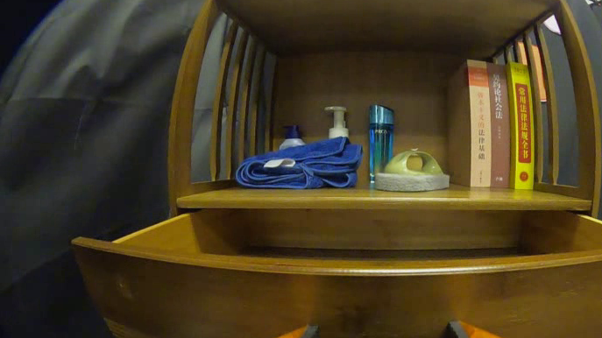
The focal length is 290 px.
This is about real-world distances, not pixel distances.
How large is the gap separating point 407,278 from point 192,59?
1.369 feet

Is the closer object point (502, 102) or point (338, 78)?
point (502, 102)

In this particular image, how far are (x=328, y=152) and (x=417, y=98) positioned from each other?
0.332 metres

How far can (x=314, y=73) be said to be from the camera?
702 millimetres

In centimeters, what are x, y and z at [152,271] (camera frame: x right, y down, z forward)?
(-10.6, 7.0, 16.4)

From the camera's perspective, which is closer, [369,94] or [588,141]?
[588,141]

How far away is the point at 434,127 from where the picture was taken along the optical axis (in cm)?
62.4

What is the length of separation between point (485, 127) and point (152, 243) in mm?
547

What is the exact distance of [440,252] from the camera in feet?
1.408

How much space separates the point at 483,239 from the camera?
0.416 meters

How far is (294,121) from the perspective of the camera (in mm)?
708

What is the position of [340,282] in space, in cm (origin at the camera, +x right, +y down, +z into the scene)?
(1.7, 6.3, 12.9)

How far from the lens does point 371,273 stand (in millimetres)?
126

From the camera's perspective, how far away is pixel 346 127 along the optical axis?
2.214 feet

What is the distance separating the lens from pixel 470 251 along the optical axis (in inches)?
16.24

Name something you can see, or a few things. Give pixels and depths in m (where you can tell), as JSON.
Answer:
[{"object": "small dark-capped bottle", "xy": [291, 136], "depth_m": 0.667}, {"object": "light green soap dish", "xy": [413, 169]}, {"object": "cabinet", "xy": [377, 13], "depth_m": 0.480}, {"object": "pale pump bottle", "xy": [337, 122], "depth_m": 0.648}, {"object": "tall blue bottle", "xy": [380, 140], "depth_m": 0.600}]

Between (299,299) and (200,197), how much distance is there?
284mm

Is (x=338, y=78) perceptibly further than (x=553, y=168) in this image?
Yes
